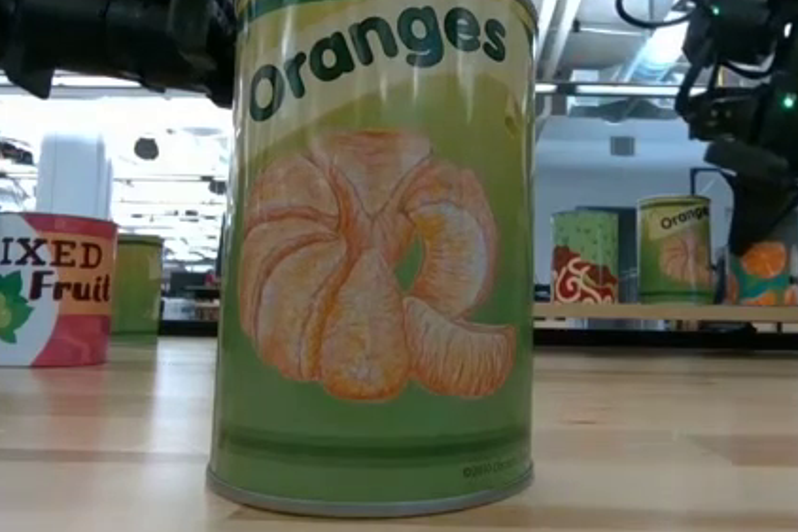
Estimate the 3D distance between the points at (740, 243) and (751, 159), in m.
0.108
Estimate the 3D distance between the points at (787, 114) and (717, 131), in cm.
5.8
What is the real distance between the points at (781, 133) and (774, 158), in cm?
6.7
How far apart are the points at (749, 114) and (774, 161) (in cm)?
8.4
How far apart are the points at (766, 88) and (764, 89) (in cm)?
0.2
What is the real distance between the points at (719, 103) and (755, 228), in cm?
11.0
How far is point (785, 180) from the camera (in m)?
0.466
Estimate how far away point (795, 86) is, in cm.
48.9
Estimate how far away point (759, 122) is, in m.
0.515
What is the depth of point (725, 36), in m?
0.517
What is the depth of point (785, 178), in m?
0.464
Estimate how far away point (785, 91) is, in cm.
49.5
